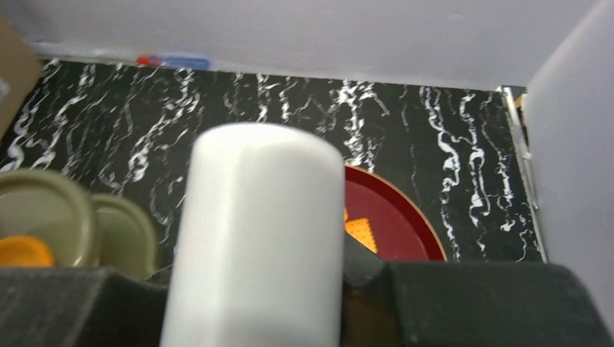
the spot at pixel (24,18) depth: 486 mm
camera depth of the spot at pixel (521,138): 483 mm
the spot at pixel (324,139) depth (from camera): 469 mm
sensor-to-spot at pixel (583,315) distance: 31 mm
true distance the spot at pixel (24,18) to the spot at pixel (324,139): 490 mm
deeper of the spot at pixel (241,32) and the spot at pixel (457,242): the spot at pixel (241,32)
depth reading for the spot at pixel (90,133): 457 mm
the spot at pixel (521,138) → the spot at pixel (90,133) length: 635 mm
